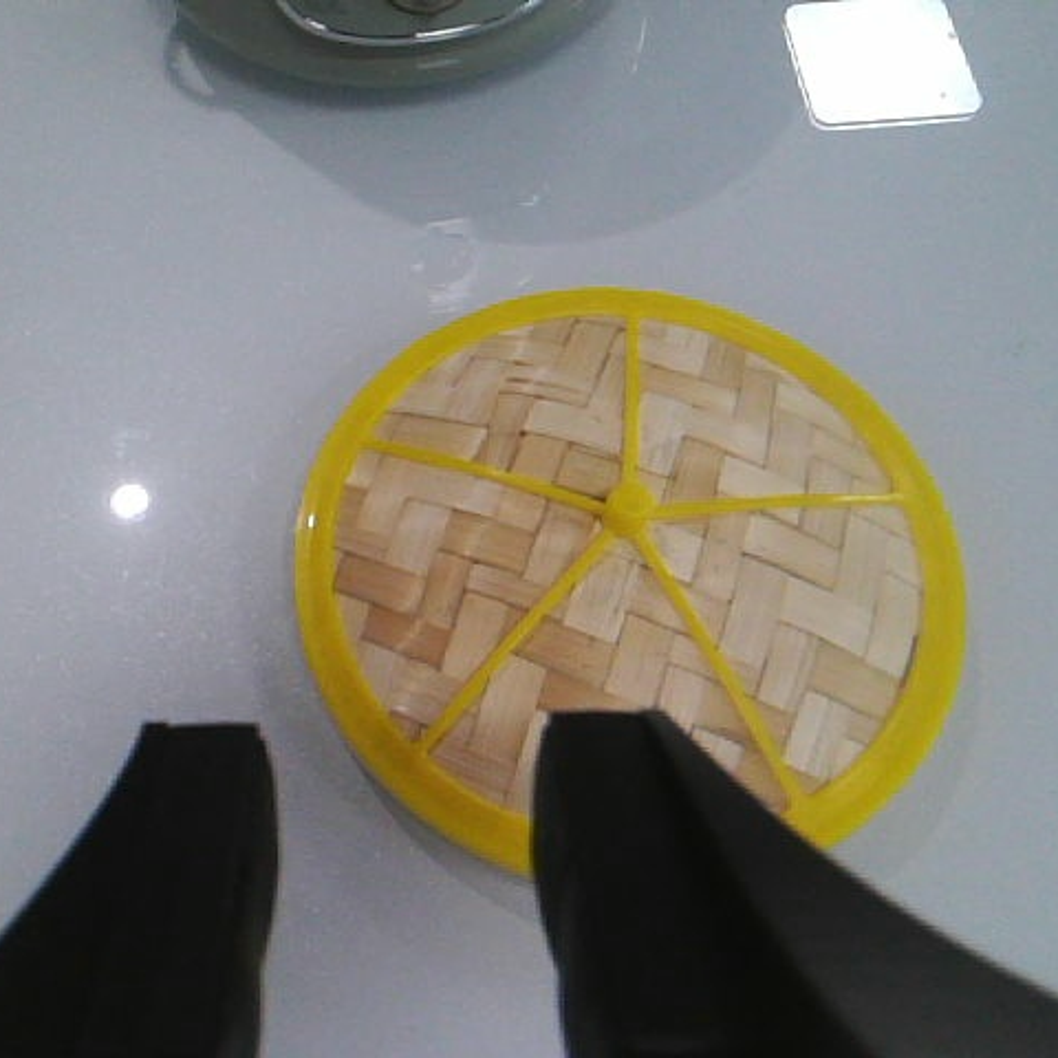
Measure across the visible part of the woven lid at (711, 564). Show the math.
True size ~ 21.7 cm
Edges: (301, 603), (953, 542)
Size in pixels = sqrt((953 - 301)**2 + (603 - 542)**2) = 655 px
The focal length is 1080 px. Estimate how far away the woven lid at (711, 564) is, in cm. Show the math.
Distance = focal length * true size / size in pixels = 1080 * 21.7 / 655 = 35.8 cm
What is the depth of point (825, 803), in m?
0.323
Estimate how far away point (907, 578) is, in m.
0.353
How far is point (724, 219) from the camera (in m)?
0.457
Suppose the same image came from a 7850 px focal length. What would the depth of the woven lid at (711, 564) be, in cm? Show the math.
Distance = focal length * true size / size in pixels = 7850 * 21.7 / 655 = 260.1 cm
